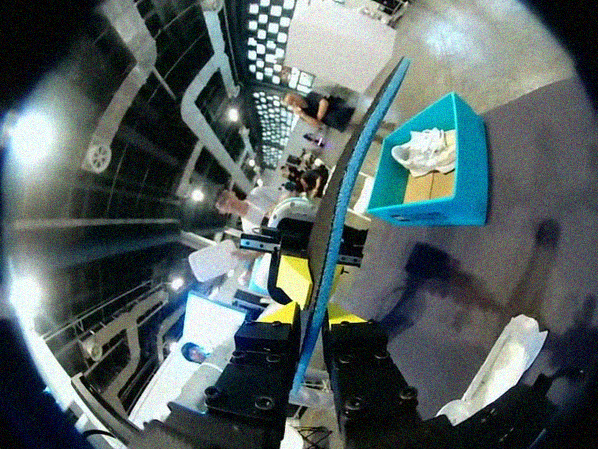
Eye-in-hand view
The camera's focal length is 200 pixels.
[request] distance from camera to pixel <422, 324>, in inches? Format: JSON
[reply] {"answer_in": 16}
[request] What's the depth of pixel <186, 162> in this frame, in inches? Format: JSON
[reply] {"answer_in": 188}
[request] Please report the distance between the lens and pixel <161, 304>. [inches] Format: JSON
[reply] {"answer_in": 189}
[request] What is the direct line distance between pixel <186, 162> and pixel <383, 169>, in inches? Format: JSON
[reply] {"answer_in": 239}
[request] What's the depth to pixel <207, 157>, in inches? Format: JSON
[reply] {"answer_in": 223}
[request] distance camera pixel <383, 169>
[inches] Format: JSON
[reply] {"answer_in": 25}
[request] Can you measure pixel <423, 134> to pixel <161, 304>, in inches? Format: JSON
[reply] {"answer_in": 292}
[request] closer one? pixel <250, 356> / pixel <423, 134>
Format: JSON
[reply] {"answer": "pixel <250, 356>"}
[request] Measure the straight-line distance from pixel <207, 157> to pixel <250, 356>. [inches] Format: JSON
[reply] {"answer_in": 278}
